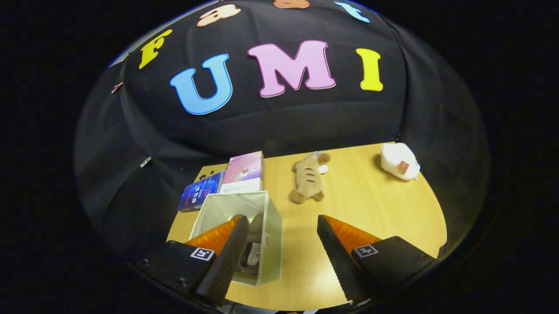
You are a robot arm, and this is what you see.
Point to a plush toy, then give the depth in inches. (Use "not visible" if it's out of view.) (309, 178), 19.2in
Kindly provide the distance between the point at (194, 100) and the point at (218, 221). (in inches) 24.7
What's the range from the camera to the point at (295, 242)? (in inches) 14.4
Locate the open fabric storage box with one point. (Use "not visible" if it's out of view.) (273, 226)
